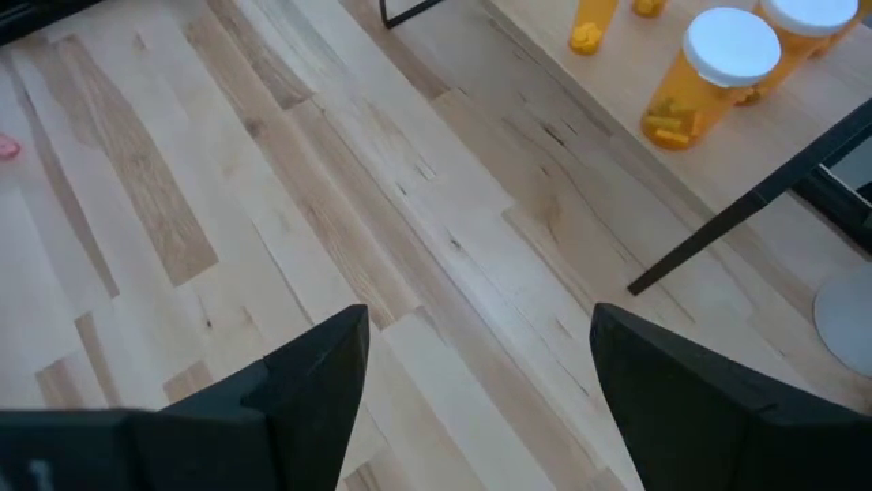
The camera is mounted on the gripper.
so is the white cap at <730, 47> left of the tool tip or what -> no
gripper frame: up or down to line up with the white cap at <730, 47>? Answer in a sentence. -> For pointing at the white cap at <730, 47>, the required vertical shift in the gripper frame is up.
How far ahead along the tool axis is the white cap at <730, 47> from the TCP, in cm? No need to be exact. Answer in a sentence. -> The approach-axis offset between the TCP and the white cap at <730, 47> is 14 centimetres.
